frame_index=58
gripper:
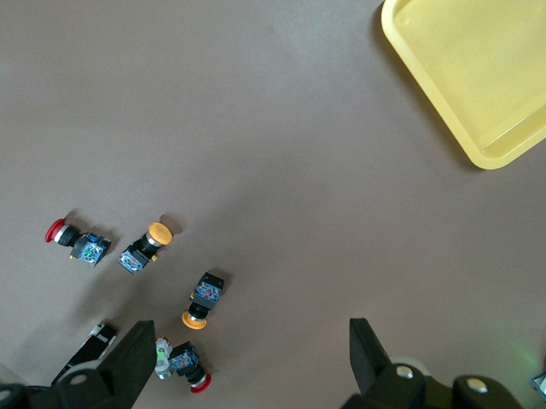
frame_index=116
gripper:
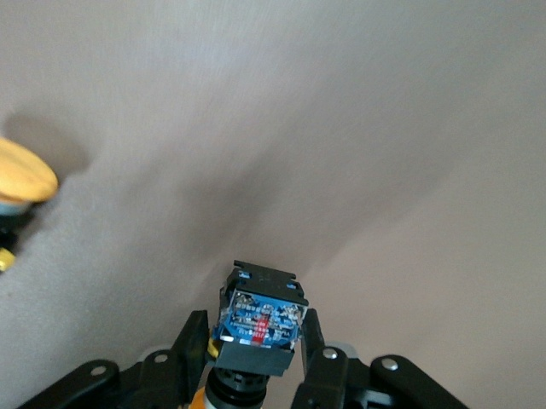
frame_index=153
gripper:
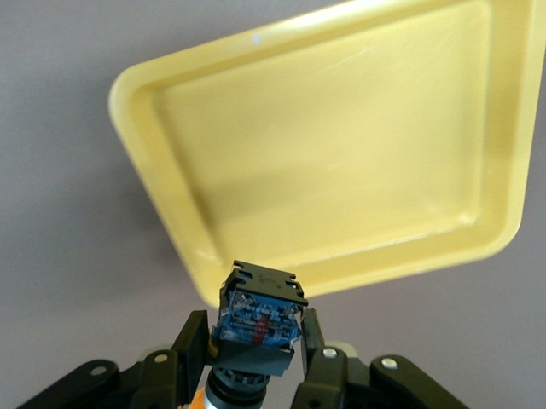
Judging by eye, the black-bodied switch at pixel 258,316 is 13.8 cm from the camera.
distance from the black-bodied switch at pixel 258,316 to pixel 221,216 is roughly 21.1 cm
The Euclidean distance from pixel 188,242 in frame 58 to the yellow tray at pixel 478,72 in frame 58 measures 45.9 cm.
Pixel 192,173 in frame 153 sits 31.6 cm from the camera.
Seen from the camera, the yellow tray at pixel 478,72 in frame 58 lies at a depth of 42.2 cm.
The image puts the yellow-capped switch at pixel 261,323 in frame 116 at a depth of 13.8 cm.
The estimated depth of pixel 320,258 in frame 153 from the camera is 37.0 cm.
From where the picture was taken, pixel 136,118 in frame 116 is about 15.8 cm away.
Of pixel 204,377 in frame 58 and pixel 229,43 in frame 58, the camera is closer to pixel 229,43 in frame 58.
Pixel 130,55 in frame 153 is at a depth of 26.2 cm.
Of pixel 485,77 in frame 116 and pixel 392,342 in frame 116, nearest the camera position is pixel 485,77 in frame 116.
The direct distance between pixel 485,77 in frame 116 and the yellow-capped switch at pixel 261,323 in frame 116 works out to 18.8 cm.
